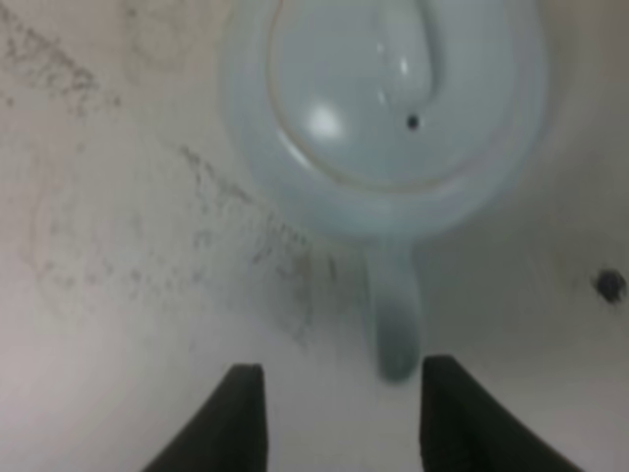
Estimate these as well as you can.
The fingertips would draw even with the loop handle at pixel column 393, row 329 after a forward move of 6.5 cm.
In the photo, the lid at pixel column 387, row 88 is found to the right of the gripper.
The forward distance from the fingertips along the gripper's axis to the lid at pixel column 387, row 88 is 8.7 cm.
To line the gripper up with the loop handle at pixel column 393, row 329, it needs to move 2.1 cm right.
